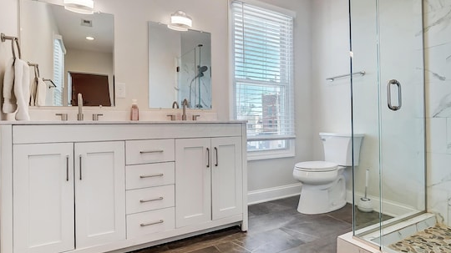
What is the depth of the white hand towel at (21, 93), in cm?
154.4
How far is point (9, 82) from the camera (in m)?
1.493
